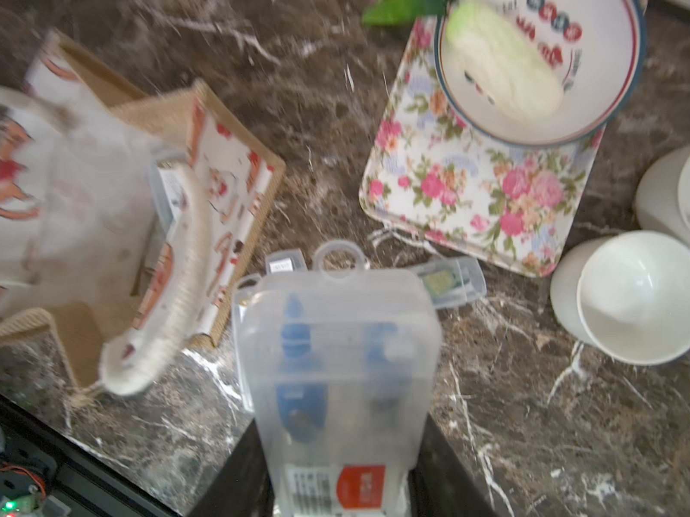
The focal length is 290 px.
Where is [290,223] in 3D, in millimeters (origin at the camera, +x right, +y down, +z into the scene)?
(-64, -38, 333)

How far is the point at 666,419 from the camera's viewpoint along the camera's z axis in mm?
302

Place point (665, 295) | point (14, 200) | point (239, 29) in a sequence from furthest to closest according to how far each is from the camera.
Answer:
1. point (239, 29)
2. point (665, 295)
3. point (14, 200)

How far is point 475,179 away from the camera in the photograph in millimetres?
315

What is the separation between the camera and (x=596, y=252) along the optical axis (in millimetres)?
260

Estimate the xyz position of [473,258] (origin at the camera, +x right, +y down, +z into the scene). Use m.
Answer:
(0.134, 0.000, 0.305)

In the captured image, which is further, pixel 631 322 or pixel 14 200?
pixel 631 322

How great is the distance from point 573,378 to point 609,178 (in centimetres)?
20.0

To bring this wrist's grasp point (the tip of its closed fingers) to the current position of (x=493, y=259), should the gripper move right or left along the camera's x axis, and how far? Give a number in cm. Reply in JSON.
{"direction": "right", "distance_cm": 15.8}

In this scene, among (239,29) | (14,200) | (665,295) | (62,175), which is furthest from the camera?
(239,29)

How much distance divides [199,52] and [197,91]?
0.730 ft

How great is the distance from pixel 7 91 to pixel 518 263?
44.0 centimetres

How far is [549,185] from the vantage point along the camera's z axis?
0.309m

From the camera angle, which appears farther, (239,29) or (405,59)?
(239,29)

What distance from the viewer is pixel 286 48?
13.23 inches

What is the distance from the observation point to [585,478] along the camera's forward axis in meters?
0.307

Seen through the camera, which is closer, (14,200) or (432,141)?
(14,200)

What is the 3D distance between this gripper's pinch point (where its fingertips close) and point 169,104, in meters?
0.212

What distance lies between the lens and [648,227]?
0.291m

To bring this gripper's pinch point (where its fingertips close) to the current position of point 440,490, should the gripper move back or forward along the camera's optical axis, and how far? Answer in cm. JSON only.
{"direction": "back", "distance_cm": 3.2}

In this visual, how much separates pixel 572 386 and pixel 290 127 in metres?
0.404

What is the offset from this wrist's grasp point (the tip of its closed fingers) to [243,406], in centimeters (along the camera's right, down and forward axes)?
(-11.6, 10.8, 23.6)

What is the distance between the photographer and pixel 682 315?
10.34 inches

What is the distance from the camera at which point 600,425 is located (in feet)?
1.005

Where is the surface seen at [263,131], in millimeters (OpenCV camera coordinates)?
(-96, -139, 337)

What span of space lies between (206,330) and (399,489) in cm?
30.7

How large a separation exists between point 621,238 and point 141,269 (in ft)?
1.583
